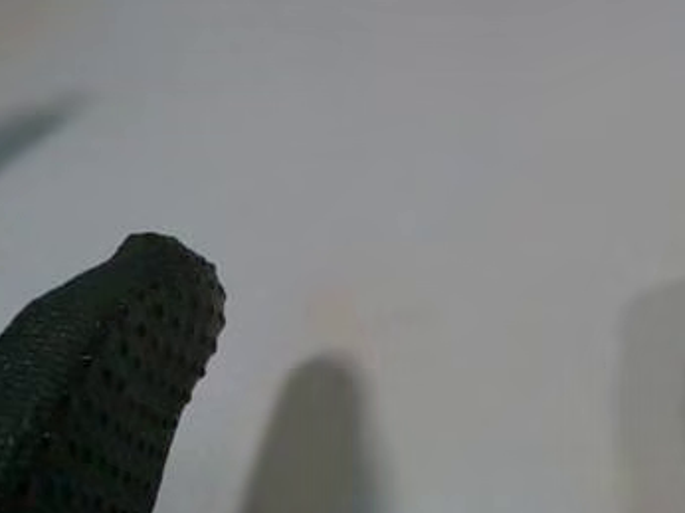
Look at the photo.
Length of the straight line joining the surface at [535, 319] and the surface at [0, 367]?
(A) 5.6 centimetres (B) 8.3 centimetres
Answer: B
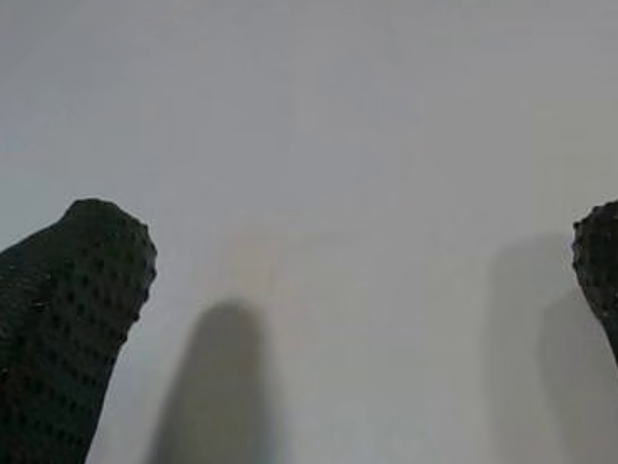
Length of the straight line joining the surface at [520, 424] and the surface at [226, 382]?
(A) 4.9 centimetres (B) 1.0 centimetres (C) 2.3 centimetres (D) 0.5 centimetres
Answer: A
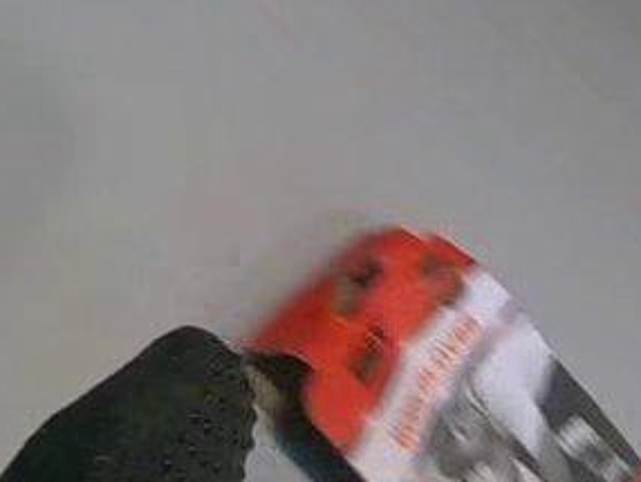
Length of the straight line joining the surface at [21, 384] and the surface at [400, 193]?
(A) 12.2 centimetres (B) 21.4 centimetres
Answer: A
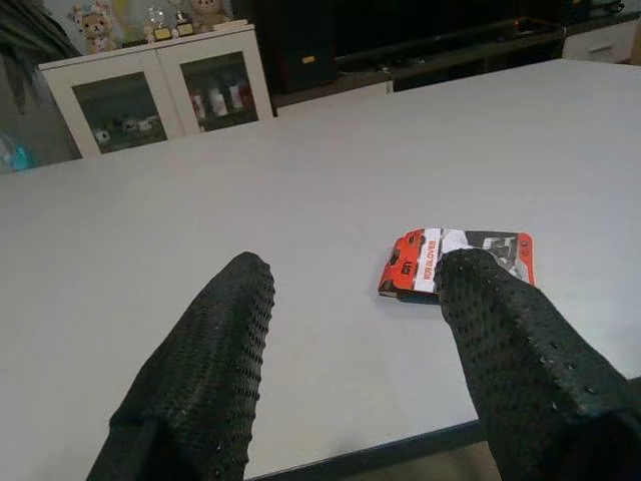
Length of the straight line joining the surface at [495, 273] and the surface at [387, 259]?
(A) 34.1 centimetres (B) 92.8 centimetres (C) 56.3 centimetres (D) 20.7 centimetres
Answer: D
